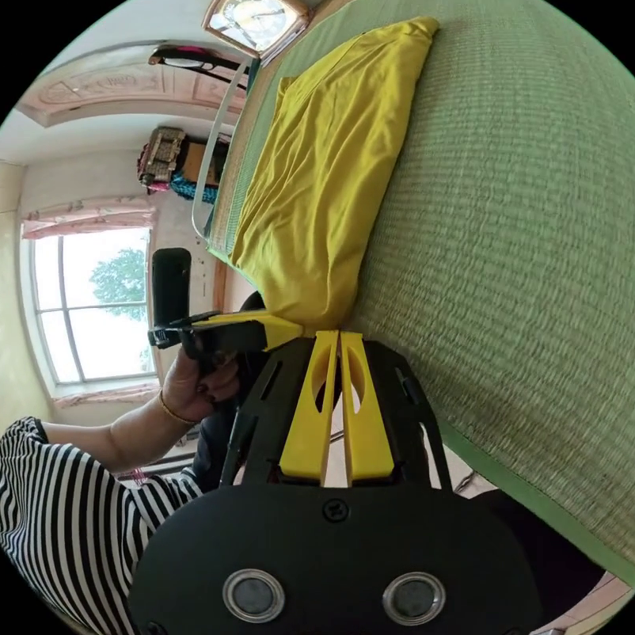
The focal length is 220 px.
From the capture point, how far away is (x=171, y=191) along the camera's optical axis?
2.049 m

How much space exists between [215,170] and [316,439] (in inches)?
95.83

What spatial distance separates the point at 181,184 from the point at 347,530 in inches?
99.93

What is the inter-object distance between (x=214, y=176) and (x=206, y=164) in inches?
53.76

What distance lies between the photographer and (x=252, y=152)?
44.1 cm

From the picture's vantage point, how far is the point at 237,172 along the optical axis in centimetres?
53.4

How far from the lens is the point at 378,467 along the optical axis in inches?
2.18

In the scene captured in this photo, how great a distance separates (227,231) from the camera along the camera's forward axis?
0.553 metres

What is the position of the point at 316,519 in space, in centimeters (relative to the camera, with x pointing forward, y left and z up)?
(3.9, 0.1, -4.6)

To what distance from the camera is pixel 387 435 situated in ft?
0.212

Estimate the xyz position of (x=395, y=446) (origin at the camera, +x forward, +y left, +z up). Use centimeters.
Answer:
(6.1, -2.4, -4.1)

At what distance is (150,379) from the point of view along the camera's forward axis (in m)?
2.784

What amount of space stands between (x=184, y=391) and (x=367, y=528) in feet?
0.761

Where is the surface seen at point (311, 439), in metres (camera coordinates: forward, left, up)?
(0.066, 0.003, -0.039)

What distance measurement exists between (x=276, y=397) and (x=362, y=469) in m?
0.041

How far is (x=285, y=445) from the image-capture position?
0.064 m

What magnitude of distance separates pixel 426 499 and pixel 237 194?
63.3 centimetres

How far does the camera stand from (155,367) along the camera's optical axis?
9.063 ft
